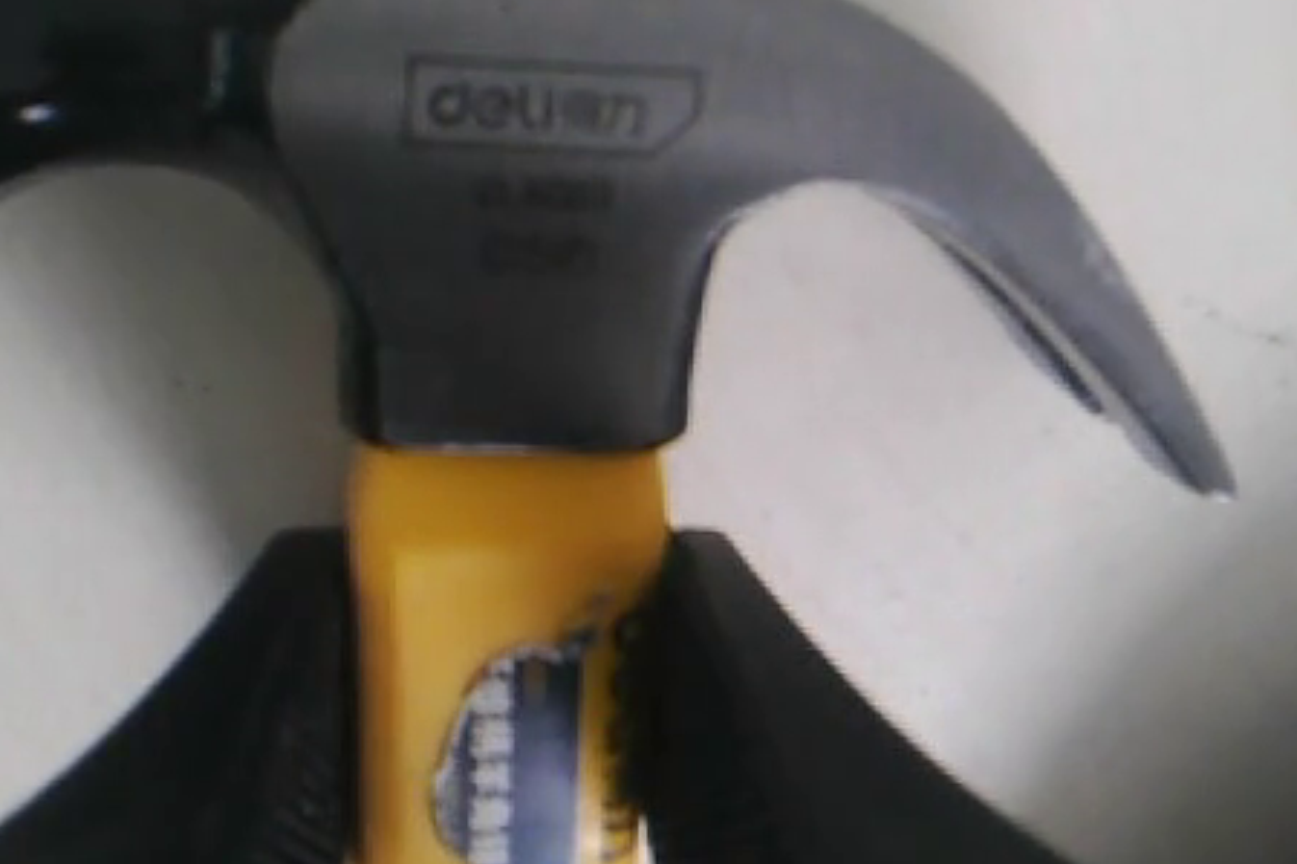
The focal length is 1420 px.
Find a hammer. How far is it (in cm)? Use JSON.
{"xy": [515, 117], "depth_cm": 8.7}
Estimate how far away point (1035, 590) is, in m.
0.136
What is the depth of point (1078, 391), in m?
0.125
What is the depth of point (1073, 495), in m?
0.134
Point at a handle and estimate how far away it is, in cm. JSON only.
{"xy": [504, 570], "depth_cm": 9.7}
